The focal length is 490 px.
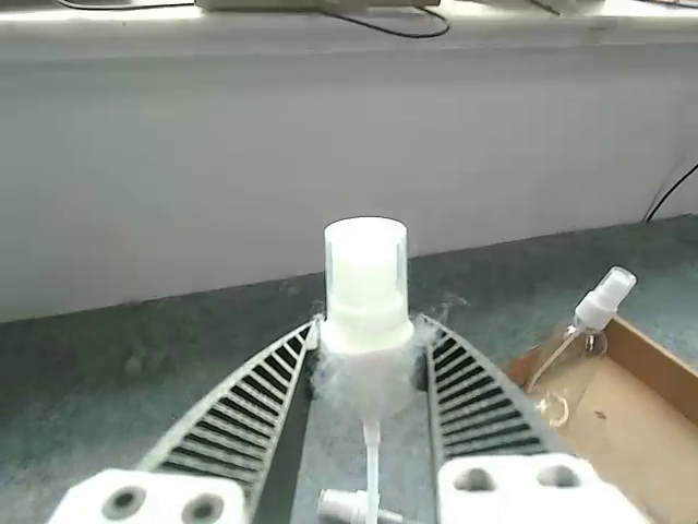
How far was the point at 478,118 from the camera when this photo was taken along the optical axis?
510mm

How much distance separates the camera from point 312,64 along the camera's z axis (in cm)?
42.1

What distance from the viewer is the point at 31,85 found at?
361 millimetres

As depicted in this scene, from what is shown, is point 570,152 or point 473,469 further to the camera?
point 570,152

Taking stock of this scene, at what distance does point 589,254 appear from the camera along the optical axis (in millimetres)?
614

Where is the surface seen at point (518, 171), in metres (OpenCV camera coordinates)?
(0.198, -0.104, 0.574)

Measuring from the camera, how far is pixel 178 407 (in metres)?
0.41

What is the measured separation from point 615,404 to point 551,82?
322 millimetres

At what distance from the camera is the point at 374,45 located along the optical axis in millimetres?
395

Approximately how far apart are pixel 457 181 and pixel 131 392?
39.0 centimetres

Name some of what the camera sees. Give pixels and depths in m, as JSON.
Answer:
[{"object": "capped bottle", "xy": [584, 328], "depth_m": 0.362}, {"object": "cardboard box", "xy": [653, 370], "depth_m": 0.440}]

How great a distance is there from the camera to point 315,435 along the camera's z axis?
39.7 cm

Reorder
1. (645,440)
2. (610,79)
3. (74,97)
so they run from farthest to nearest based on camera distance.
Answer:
(610,79)
(645,440)
(74,97)

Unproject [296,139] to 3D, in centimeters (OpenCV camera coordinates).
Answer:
(-4.9, -11.3, 45.7)

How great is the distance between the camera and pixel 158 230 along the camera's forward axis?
468 mm

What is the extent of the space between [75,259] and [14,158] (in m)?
0.10

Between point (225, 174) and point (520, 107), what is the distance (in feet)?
1.02

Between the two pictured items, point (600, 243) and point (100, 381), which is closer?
point (100, 381)
